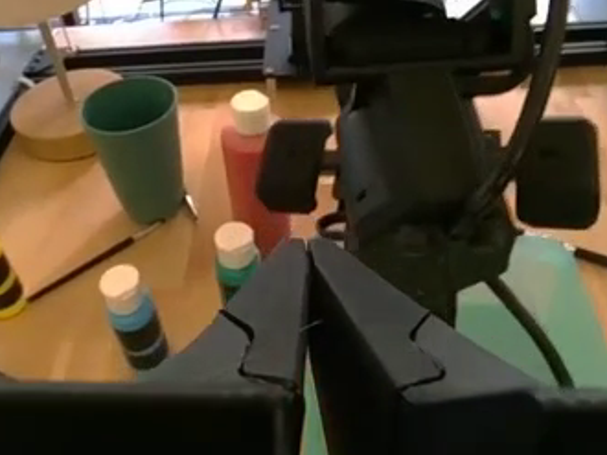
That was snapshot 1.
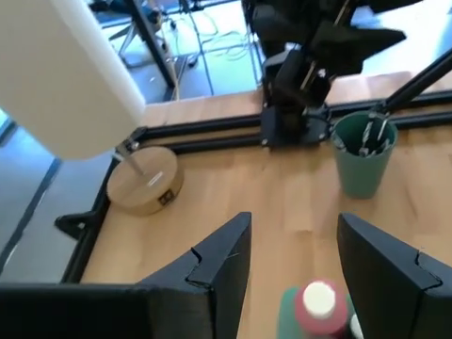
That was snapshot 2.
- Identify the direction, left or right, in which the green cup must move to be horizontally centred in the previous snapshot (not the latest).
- Right
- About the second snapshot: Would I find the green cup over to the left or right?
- Right
